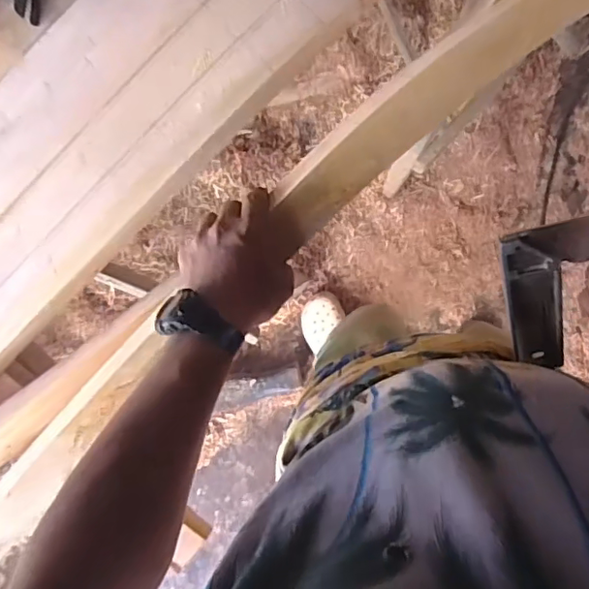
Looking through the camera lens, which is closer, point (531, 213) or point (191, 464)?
point (191, 464)

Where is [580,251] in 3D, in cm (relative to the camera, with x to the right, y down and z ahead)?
(22.5, -3.4, 39.8)

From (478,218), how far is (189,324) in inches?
45.80

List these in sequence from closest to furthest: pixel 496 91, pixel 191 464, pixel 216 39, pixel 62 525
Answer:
pixel 62 525, pixel 191 464, pixel 216 39, pixel 496 91

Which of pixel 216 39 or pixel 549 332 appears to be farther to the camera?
pixel 216 39

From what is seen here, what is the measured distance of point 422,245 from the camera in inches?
57.69

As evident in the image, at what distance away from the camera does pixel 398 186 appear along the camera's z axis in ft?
4.60

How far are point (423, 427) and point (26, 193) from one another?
489 millimetres

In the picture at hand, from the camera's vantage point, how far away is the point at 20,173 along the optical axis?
60.6cm

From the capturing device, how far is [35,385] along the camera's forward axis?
662 millimetres

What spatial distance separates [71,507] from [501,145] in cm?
136.2

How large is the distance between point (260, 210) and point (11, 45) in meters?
0.33

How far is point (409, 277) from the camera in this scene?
4.761 feet

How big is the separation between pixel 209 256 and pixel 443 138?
0.82 meters

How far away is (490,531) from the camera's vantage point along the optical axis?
0.808 ft

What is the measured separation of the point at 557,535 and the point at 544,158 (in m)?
1.39

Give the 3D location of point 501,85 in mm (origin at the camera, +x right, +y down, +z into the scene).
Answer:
(567, -567, 1391)

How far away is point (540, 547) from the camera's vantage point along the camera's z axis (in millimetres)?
234

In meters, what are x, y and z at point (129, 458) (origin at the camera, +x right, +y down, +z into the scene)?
(-0.111, 0.114, 0.406)

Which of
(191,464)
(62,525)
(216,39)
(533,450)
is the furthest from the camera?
(216,39)

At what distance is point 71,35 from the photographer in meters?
0.59

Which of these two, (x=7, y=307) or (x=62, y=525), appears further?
(x=7, y=307)

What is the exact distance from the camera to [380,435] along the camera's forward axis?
353mm
